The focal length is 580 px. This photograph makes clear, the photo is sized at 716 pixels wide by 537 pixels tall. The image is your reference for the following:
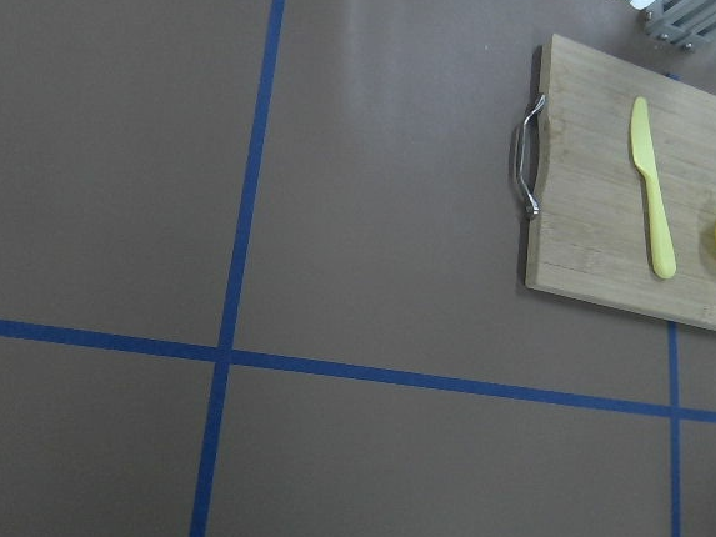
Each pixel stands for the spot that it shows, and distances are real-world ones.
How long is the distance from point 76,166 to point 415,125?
0.26 metres

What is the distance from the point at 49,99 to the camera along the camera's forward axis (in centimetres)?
39.5

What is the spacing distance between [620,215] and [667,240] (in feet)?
0.16

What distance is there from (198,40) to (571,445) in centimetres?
43.7

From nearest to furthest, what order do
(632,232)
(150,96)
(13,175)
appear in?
1. (13,175)
2. (150,96)
3. (632,232)

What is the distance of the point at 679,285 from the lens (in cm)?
52.8

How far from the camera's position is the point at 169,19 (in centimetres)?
43.3

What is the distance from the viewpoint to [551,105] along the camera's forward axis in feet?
1.70

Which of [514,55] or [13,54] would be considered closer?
[13,54]

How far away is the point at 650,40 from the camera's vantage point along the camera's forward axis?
589mm

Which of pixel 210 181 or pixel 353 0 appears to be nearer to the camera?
pixel 210 181

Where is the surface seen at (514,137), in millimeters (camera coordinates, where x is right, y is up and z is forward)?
(138, 116, 516)

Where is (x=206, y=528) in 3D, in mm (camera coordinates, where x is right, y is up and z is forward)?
(-99, -171, 380)

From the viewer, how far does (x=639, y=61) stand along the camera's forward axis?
57.9 centimetres

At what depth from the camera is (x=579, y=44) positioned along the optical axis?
1.776 feet

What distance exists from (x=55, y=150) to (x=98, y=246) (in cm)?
7.2

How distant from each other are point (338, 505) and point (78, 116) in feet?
1.07

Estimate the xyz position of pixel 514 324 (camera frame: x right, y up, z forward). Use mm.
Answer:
(129, -46, 483)

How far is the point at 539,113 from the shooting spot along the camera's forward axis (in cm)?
52.3

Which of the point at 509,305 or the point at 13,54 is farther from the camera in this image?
the point at 509,305

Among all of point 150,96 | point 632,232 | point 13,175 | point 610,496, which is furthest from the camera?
point 632,232

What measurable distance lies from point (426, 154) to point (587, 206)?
0.498 feet

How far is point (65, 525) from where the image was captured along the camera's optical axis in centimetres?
35.5
